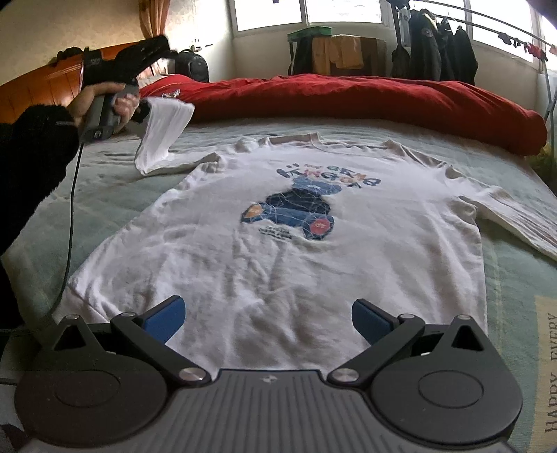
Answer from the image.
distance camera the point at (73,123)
23.6 cm
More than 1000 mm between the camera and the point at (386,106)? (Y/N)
N
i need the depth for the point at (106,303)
20.4 cm
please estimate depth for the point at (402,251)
22.1 cm
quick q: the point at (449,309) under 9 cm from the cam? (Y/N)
N
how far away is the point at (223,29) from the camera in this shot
195.1 cm
